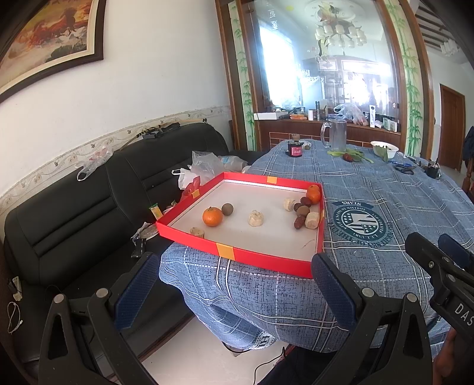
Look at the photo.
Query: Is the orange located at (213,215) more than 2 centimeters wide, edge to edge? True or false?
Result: True
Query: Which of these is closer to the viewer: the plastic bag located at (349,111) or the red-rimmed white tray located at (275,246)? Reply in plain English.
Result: The red-rimmed white tray is nearer.
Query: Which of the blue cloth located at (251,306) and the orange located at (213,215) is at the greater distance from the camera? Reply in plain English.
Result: I'd go with the orange.
